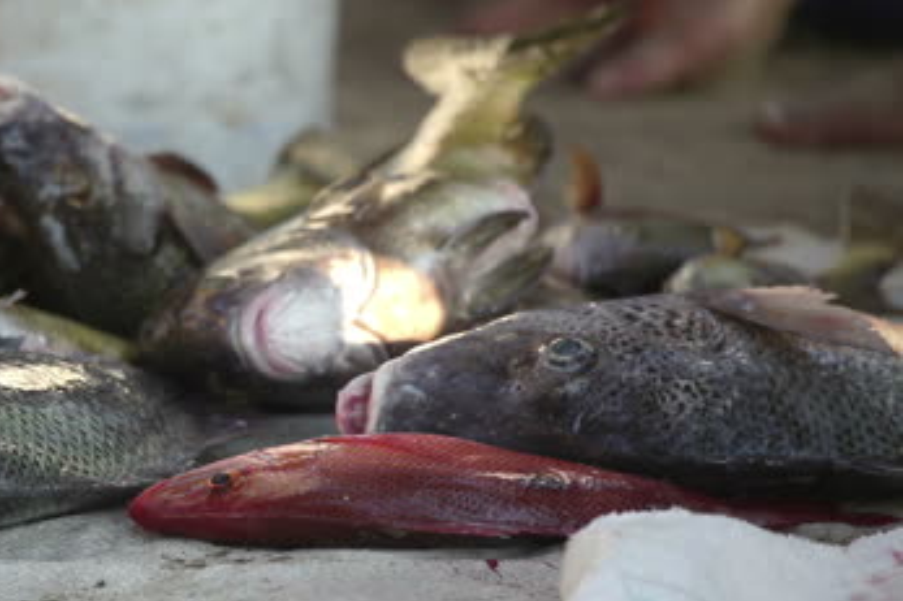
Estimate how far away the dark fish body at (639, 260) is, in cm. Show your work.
Opposite edges: (554, 257), (712, 245)
Physical size ≈ 38.4 cm
Apparent size = √((712 − 554)² + (257 − 245)²) = 158 px
Focal length ≈ 1620 px
Depth = focal length × physical size ÷ apparent size = 1620 × 38.4 ÷ 158 = 393.7 cm
